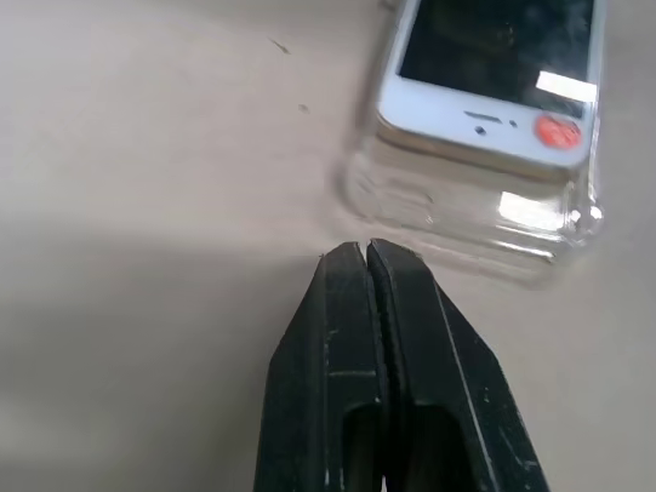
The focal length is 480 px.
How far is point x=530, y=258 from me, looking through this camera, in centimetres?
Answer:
10.4 cm
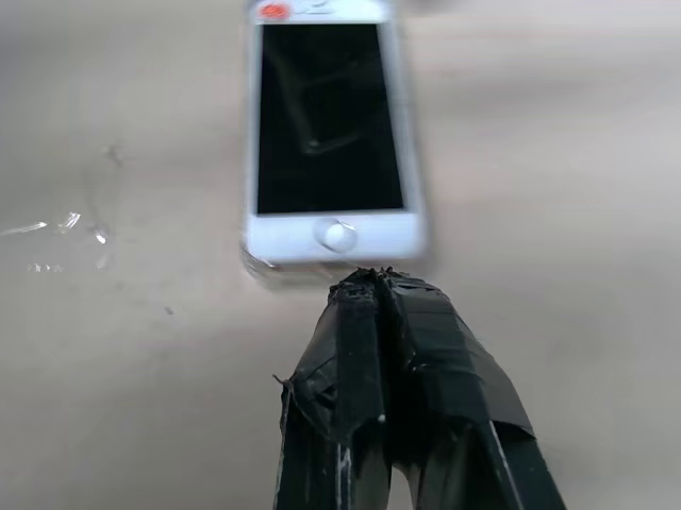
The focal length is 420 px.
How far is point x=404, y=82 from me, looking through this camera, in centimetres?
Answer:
16.3 cm
